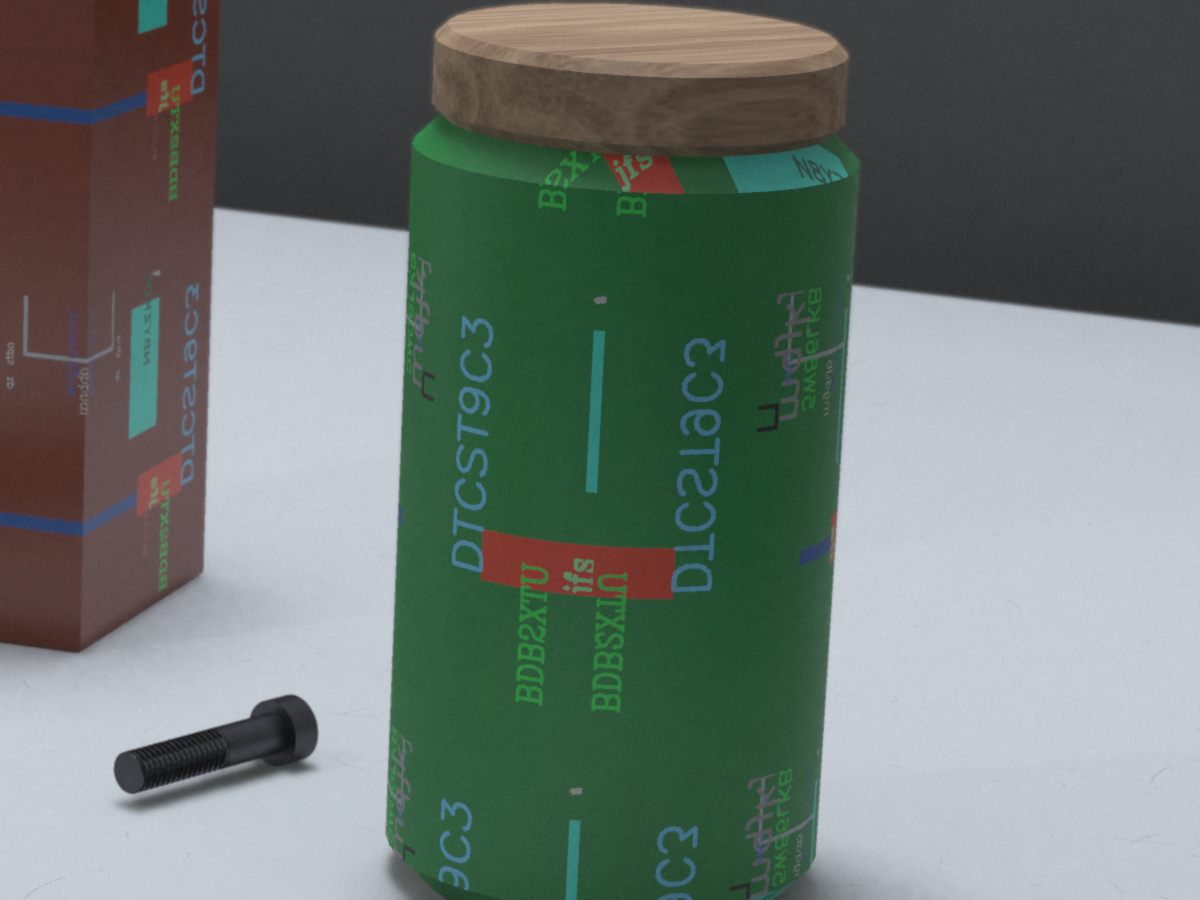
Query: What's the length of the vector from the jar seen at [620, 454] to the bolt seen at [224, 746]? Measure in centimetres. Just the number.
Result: 12.6
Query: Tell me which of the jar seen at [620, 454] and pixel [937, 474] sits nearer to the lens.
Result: jar seen at [620, 454]
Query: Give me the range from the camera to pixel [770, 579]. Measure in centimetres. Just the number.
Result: 72.1
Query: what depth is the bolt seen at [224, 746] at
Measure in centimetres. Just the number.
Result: 79.5
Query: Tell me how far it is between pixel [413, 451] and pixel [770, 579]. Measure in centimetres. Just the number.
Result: 6.3
